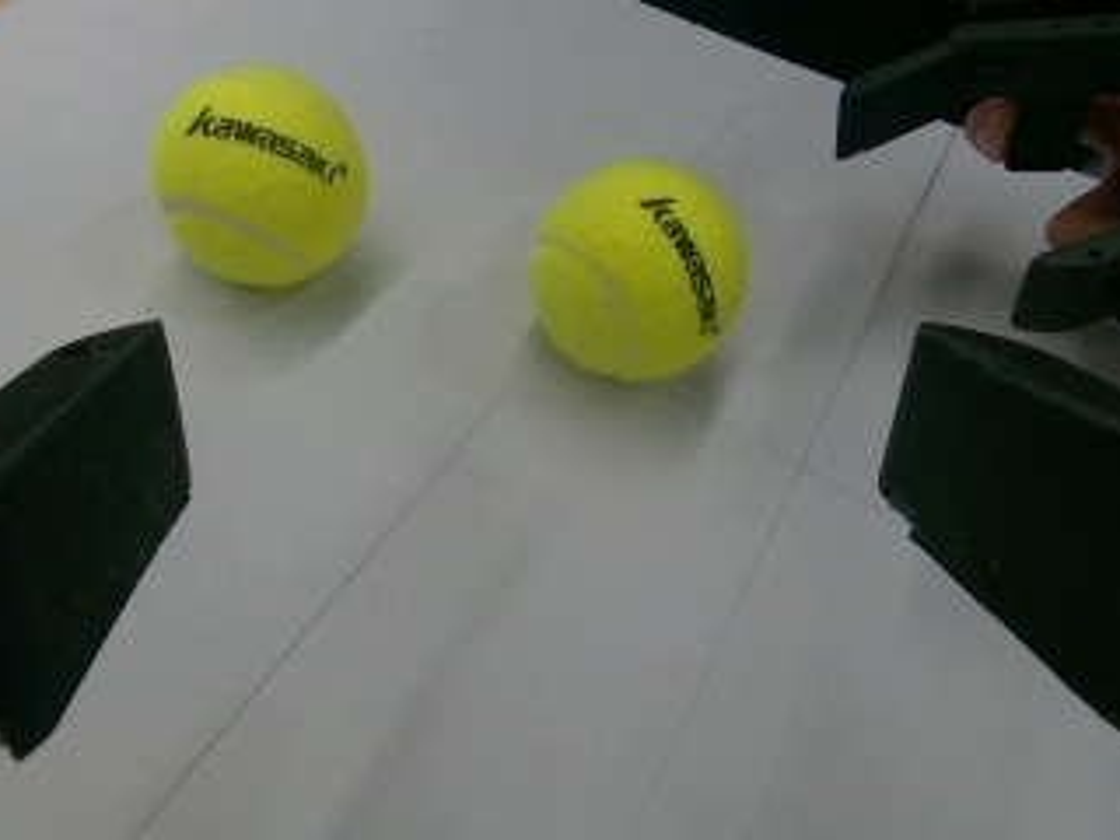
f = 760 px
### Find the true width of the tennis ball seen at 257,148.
2.4 inches.

